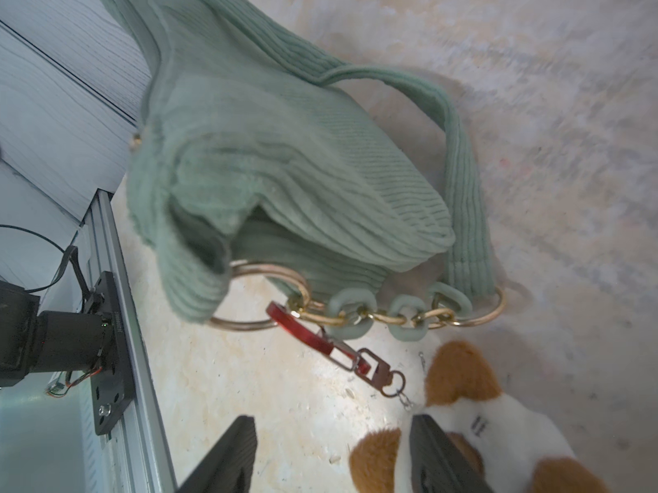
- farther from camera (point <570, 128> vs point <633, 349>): Point <570, 128>.
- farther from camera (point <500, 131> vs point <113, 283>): Point <113, 283>.
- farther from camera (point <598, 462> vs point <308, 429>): Point <308, 429>.
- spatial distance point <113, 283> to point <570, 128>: 18.8 inches.
